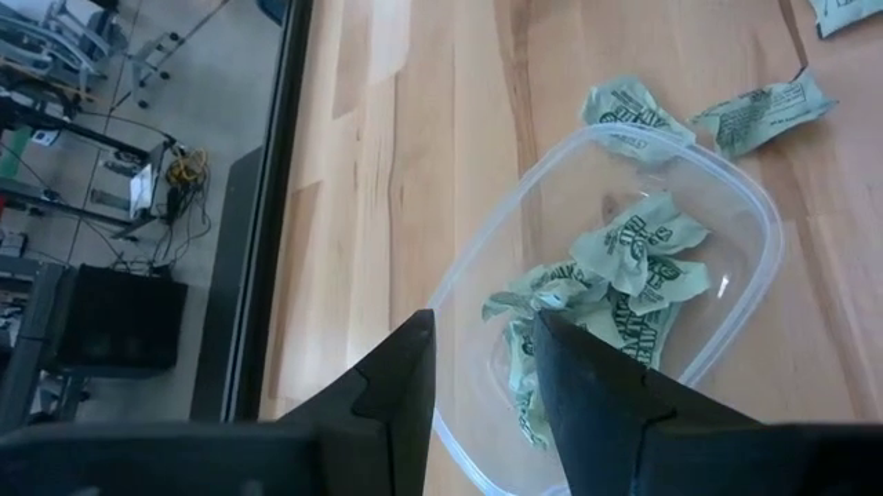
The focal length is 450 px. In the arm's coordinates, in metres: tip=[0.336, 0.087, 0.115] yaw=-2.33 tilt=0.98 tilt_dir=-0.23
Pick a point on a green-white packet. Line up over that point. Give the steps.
Green-white packet: pixel (749, 119)
Where the gripper would land: (625, 386)
Offset right in the image ≈ 0.071 m
Offset up in the image ≈ 0.094 m
Image right, in the arm's axes = (cos(yaw), sin(yaw)) = (cos(-2.33), sin(-2.33)) = (-0.688, -0.725)
Image up, in the arm's axes = (-sin(yaw), cos(yaw)) = (0.725, -0.688)
Move = offset right × image right + offset up × image up = 0.071 × (-0.688, -0.725) + 0.094 × (0.725, -0.688) = (0.019, -0.116) m
New position = tip + move = (0.336, 0.087) + (0.019, -0.116) = (0.355, -0.029) m
Distance to move = √(0.019² + (-0.116)²) = 0.118 m
Lined up to begin with (within 0.02 m)? 0.118 ≥ 0.02, so no
